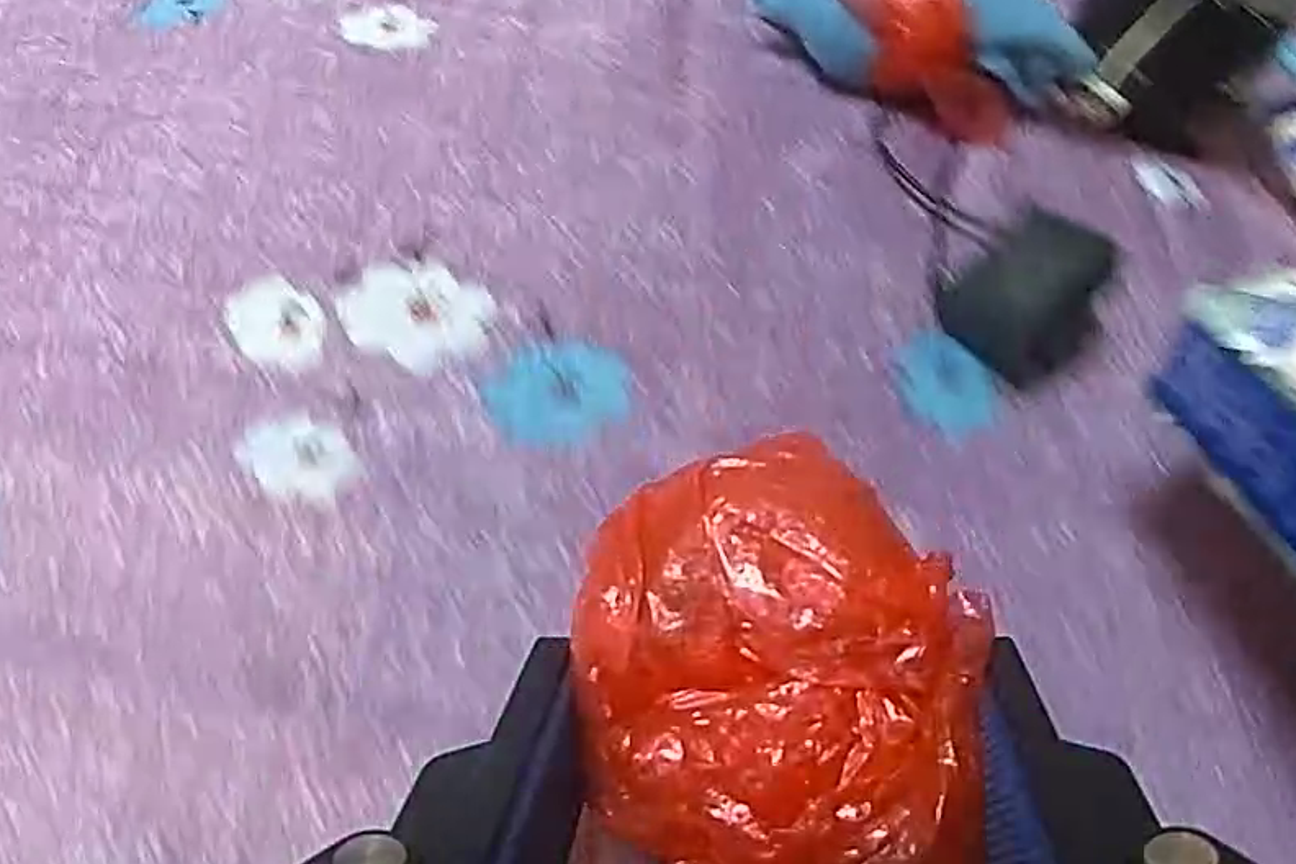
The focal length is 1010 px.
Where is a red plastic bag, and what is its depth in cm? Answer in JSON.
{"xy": [774, 670], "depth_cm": 10.3}
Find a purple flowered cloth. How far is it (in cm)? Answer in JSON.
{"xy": [38, 470], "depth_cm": 12.4}
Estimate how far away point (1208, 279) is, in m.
0.229
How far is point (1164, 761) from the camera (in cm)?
14.7
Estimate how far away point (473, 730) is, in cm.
12.4
